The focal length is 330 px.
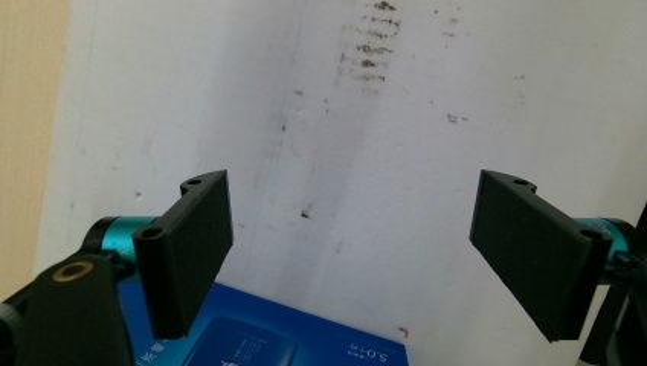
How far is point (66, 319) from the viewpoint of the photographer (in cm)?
5.1

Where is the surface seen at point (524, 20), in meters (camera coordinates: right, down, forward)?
(0.152, -0.124, 0.250)

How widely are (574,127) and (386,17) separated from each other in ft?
0.56

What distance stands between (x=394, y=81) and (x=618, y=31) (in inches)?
6.56

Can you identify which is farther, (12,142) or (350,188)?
(12,142)

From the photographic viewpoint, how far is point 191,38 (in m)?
0.28

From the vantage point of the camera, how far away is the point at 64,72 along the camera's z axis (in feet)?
0.96

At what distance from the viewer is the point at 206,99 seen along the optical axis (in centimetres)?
28.3

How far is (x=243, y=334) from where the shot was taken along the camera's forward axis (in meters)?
0.24

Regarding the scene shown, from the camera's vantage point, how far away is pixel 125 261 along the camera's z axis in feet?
0.24

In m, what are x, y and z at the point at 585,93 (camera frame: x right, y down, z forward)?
(0.201, -0.069, 0.252)

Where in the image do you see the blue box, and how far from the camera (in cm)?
(305, 336), 26.6 cm

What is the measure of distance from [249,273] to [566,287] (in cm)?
26.6

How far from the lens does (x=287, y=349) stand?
244 millimetres

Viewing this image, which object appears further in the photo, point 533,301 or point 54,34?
point 54,34

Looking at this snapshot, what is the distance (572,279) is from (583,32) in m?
0.27

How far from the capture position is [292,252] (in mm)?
293

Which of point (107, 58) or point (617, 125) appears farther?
point (107, 58)
